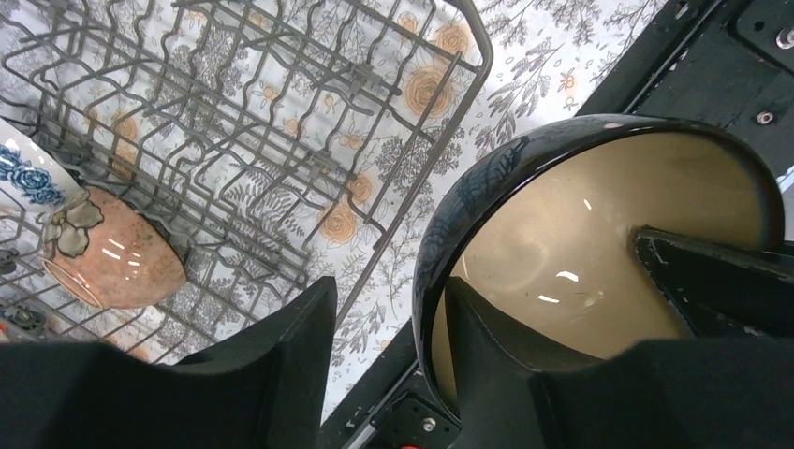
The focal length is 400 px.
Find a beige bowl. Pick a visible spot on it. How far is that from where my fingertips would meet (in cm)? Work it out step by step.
Where the fingertips would meet: pixel (393, 279), depth ≈ 14.9 cm
Beige bowl: pixel (111, 261), depth ≈ 33.8 cm
Forward = object depth − fingertip depth = 33.8 − 14.9 = 18.9 cm
Right of the fingertips ≈ -24.1 cm
Down from the fingertips ≈ 0.9 cm
Distance = √(forward² + right² + down²) = √(18.9² + (-24.1)² + 0.9²) = 30.6 cm
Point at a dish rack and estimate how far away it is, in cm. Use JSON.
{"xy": [219, 108], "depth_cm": 37.8}
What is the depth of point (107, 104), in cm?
39.9
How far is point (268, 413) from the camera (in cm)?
6.8
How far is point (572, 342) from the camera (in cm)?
17.6
